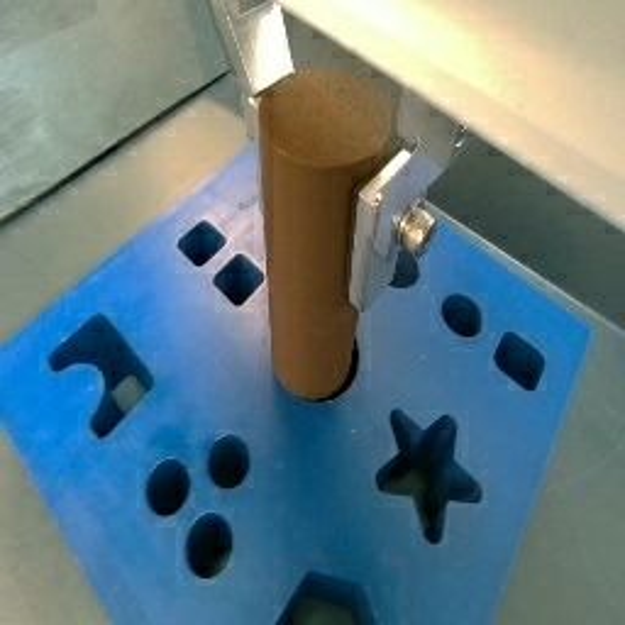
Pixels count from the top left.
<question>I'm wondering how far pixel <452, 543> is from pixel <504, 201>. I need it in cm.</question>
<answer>20.5 centimetres.</answer>
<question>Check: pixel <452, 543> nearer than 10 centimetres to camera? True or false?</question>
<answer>False.</answer>
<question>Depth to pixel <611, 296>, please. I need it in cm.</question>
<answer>26.4 centimetres.</answer>
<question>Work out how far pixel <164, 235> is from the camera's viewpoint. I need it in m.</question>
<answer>0.228 metres.</answer>
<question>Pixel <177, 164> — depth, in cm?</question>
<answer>33.7 centimetres.</answer>
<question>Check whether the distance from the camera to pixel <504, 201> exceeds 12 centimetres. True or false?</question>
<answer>True.</answer>
